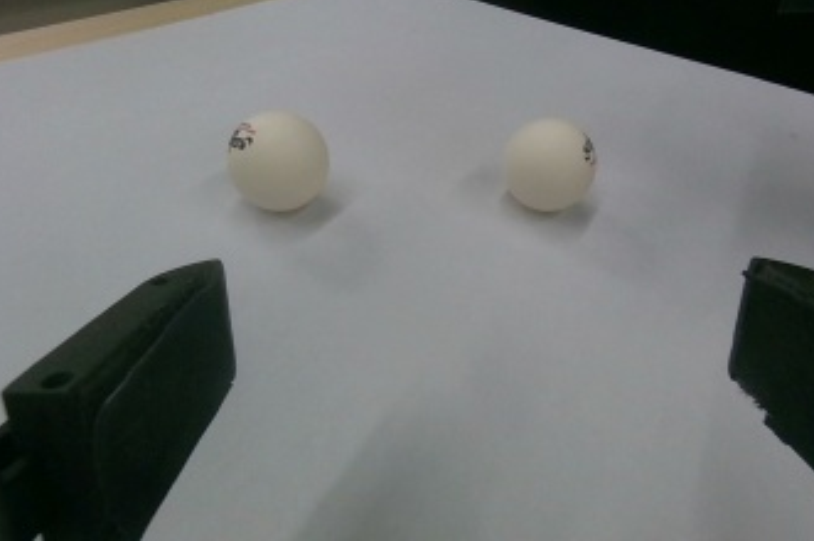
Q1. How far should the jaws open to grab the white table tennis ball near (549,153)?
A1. about 3.7 centimetres

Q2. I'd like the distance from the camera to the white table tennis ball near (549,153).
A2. about 21.5 centimetres

